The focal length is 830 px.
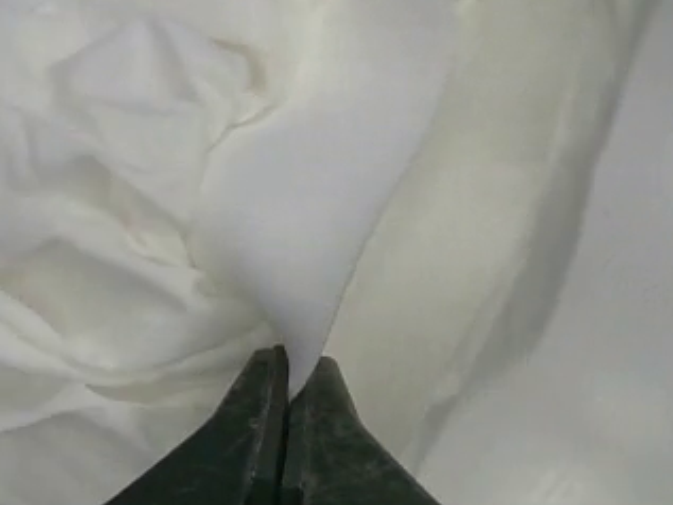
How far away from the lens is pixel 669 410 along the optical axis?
1.590 ft

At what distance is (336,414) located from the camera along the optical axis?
109 mm

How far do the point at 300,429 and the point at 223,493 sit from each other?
0.070 ft

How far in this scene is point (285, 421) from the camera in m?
0.11

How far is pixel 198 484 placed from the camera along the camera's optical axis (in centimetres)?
8.5

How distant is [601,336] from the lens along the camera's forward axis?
493 mm

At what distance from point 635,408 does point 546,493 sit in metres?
0.07

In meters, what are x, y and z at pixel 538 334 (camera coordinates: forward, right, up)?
(0.487, 0.118, -0.048)

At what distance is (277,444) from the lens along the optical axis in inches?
3.88

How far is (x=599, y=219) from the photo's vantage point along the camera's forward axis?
0.52 m

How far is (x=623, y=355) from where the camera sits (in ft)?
1.61

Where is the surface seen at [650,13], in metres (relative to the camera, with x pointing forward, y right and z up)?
(0.563, 0.211, 0.160)

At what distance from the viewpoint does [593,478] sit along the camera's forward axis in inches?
18.32

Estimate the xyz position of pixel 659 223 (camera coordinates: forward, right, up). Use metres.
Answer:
(0.522, 0.202, 0.018)
